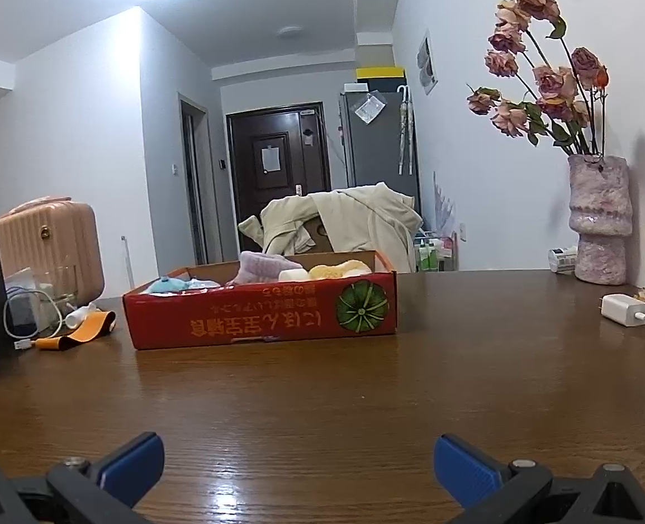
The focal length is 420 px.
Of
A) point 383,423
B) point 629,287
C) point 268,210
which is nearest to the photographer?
point 383,423

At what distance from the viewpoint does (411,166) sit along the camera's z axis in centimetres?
316.7

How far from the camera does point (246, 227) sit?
1418mm

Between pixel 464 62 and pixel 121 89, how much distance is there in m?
2.428

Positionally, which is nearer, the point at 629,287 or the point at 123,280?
the point at 629,287

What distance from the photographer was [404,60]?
3.064m

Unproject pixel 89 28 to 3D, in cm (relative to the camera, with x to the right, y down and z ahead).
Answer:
(-183.4, -204.6, 265.2)

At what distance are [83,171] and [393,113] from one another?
2430 mm

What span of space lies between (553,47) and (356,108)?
7.860 feet

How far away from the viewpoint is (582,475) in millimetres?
182

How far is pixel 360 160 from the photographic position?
3200mm

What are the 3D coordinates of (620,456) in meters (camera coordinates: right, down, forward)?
(0.191, 0.110, 0.190)

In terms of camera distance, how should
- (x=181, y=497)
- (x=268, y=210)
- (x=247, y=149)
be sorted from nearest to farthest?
(x=181, y=497) < (x=268, y=210) < (x=247, y=149)

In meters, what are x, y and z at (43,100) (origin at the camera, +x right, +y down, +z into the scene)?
(-2.268, -1.493, 2.740)

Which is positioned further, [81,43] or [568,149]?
[81,43]

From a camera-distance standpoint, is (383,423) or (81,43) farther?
(81,43)

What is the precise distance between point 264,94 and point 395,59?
1.920 m

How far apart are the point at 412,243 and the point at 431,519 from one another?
116.9cm

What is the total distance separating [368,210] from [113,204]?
229.5 centimetres

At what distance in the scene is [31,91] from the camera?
2.732 metres

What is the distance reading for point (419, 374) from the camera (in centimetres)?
34.9

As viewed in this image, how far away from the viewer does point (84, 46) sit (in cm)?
267.5

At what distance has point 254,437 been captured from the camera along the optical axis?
266 mm
